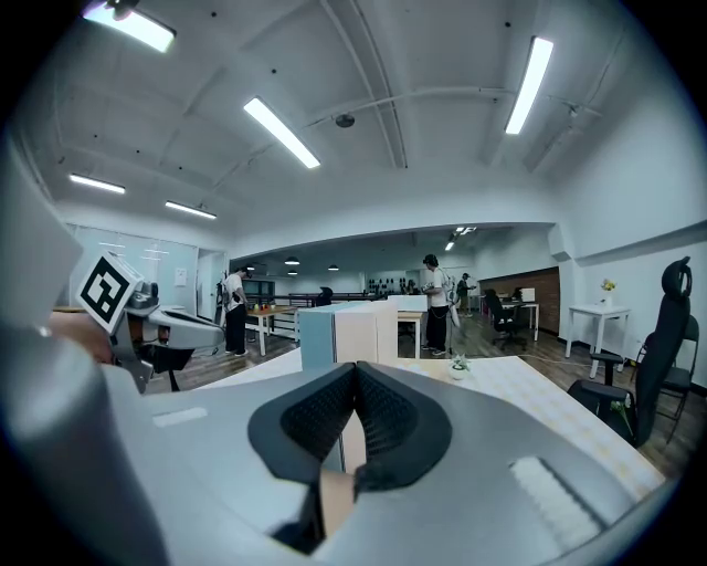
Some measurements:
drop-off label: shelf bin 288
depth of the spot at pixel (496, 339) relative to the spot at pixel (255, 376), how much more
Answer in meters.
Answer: 2.0 meters
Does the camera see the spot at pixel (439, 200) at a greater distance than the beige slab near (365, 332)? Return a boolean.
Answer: true
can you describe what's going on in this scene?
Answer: a gripper with its fingers together is in front of a table holding some upright book-like blocks and a small potted plant. behind it is a big open workspace with people standing near tables, some office chairs and long bright lights on the ceiling.
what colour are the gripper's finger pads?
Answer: black
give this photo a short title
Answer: gripper at work in an open workshop
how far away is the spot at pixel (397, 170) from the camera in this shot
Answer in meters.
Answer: 2.7 meters
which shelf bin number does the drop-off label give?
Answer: the label says shelf bin 288.
